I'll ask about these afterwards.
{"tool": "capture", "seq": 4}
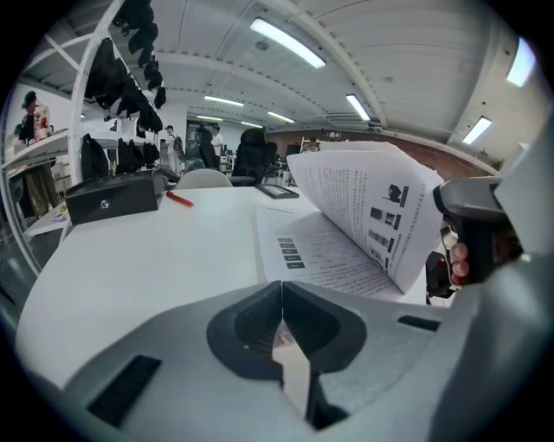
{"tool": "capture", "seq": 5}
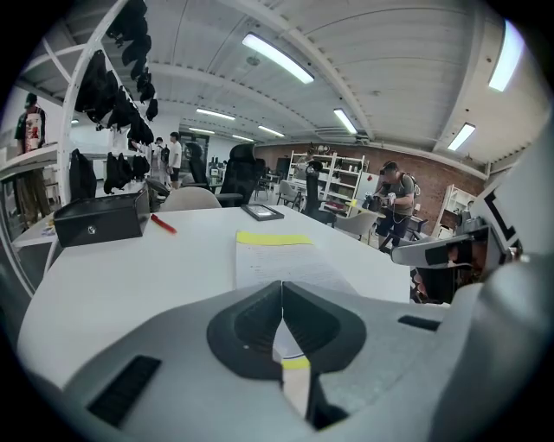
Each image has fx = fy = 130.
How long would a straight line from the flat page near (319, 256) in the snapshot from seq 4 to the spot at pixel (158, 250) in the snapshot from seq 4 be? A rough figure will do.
227 millimetres

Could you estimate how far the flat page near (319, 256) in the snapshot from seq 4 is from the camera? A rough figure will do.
174 millimetres

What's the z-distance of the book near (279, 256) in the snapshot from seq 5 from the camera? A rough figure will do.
241 millimetres

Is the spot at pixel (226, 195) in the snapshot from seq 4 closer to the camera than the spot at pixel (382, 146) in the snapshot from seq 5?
yes

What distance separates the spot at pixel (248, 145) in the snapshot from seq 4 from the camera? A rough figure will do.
1081 millimetres

